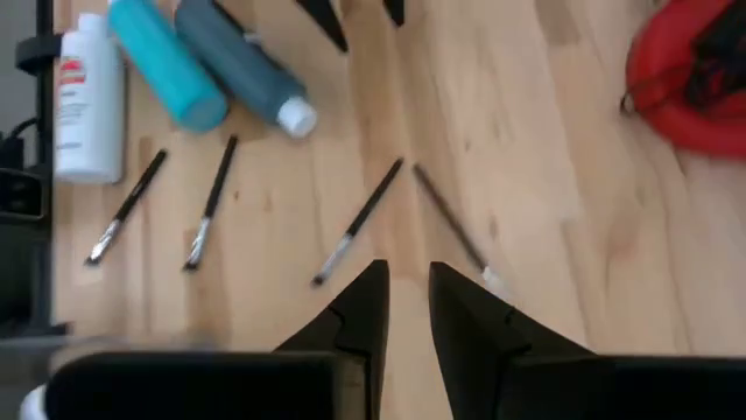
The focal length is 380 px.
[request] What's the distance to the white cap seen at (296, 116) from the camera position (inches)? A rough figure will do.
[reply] 13 in
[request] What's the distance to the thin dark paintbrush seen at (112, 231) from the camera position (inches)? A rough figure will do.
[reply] 14 in
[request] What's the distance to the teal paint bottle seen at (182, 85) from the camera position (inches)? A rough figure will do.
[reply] 13 in
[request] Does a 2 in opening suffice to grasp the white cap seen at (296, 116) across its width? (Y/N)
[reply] Y
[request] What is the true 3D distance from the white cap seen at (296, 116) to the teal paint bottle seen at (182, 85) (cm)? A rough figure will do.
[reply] 11 cm
